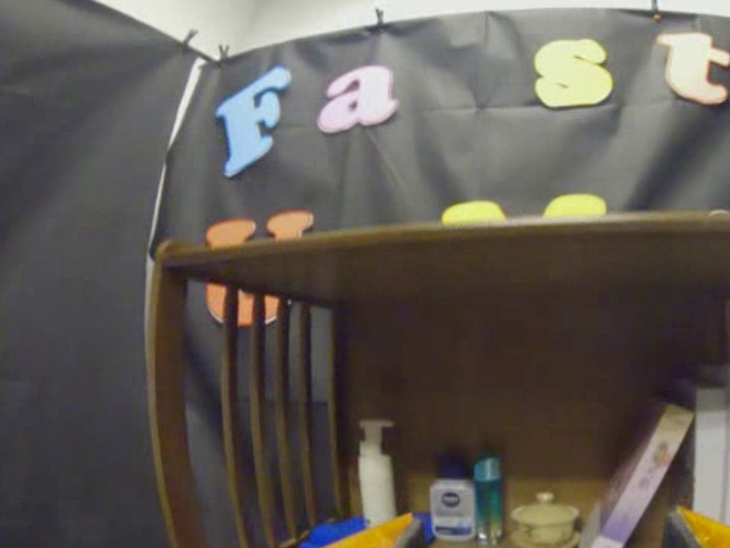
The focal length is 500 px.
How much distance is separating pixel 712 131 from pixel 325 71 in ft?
3.690

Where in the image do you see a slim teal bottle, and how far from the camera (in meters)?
(491,496), 0.553 meters

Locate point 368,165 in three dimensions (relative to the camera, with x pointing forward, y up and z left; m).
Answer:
(1.245, 0.316, 0.004)

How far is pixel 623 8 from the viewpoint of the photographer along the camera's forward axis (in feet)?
3.750

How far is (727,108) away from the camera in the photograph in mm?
927

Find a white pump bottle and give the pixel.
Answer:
(376, 473)

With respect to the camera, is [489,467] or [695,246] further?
[489,467]

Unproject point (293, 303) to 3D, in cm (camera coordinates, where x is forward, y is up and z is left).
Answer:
(67.6, -4.3, 10.0)

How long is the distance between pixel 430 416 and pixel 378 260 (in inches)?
13.53

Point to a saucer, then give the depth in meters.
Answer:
(546, 544), 0.468 meters

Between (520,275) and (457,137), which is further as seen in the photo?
(457,137)

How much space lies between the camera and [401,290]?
22.47 inches

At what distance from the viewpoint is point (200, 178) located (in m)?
1.435

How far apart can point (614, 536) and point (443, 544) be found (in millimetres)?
256

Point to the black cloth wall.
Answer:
(2, 349)

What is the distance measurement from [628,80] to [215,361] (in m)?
1.324

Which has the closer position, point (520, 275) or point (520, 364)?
point (520, 275)

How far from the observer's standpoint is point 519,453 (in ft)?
1.902

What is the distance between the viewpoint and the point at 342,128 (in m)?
1.324

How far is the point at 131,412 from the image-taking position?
3.724 feet

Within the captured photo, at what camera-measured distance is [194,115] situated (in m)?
1.576
